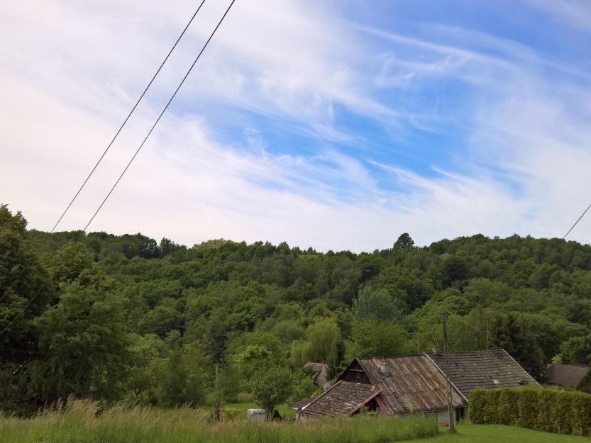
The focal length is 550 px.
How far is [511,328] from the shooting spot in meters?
63.2

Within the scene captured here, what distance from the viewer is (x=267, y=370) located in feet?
130

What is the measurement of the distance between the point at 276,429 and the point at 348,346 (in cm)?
4477

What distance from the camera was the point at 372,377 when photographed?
112ft

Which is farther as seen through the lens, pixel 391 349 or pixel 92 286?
pixel 391 349

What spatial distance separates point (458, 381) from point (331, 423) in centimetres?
1636

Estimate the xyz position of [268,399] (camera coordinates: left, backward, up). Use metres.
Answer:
(1.81, -36.34, -11.82)

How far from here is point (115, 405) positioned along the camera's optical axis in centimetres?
2014

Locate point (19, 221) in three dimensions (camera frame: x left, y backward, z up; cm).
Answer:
(1865, -3624, -1)

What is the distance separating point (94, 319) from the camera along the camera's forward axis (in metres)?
32.9

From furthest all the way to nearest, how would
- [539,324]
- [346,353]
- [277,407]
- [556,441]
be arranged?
1. [539,324]
2. [346,353]
3. [277,407]
4. [556,441]

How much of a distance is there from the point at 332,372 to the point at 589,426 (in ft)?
124

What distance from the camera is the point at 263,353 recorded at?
192ft

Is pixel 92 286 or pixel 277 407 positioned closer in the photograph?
pixel 92 286

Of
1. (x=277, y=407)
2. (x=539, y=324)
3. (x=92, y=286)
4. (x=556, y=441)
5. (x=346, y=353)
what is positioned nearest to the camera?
(x=556, y=441)

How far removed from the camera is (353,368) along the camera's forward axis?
119 ft

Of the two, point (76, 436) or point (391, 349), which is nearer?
point (76, 436)

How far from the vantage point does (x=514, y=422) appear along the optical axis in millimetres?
29815

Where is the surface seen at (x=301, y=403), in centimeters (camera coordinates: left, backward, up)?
(-50, -4607, -1528)

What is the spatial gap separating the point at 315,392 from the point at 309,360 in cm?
1411

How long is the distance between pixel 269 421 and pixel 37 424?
26.3 feet

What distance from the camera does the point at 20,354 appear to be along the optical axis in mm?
34871

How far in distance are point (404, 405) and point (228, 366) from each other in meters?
31.3
